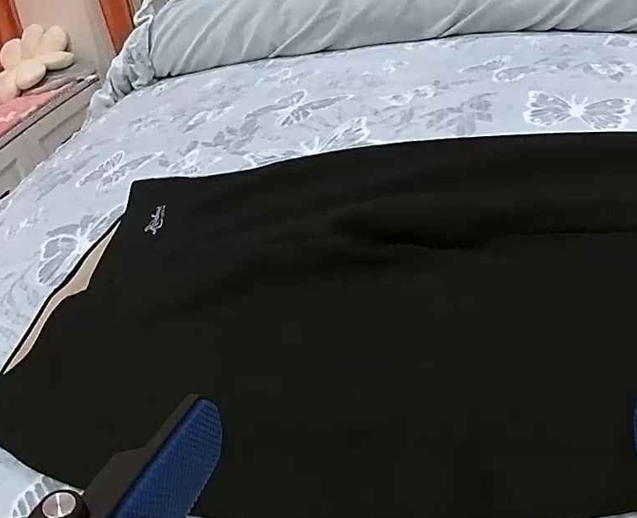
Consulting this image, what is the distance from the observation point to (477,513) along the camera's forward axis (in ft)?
0.635

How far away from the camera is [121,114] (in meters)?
0.951

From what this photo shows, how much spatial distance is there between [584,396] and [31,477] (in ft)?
1.093

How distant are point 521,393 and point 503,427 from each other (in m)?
0.021

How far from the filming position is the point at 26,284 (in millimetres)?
475

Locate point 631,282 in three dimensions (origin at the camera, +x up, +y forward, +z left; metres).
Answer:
(-0.015, 0.261, -0.183)

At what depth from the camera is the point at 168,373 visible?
0.305 metres

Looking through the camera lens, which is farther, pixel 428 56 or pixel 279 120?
pixel 428 56

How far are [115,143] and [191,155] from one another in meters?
0.241

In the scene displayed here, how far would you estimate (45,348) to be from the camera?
0.363 metres

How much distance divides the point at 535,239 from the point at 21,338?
0.423 m

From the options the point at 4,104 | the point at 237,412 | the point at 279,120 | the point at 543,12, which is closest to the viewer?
the point at 237,412

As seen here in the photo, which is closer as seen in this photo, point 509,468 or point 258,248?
point 509,468

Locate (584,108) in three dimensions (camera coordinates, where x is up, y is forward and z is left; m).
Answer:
(0.167, 0.487, -0.286)

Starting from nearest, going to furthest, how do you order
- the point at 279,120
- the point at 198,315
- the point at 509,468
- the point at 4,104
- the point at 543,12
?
the point at 509,468
the point at 198,315
the point at 279,120
the point at 543,12
the point at 4,104

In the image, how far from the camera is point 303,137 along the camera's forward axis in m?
0.590

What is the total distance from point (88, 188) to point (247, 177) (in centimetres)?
29.7

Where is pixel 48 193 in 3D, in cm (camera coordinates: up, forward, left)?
(9.2, 68.5, 41.0)

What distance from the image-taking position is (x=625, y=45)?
657mm

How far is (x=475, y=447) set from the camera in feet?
0.710

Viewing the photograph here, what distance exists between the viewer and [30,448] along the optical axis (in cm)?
28.3

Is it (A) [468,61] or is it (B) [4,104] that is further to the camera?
(B) [4,104]

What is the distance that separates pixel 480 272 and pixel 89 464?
0.871 ft
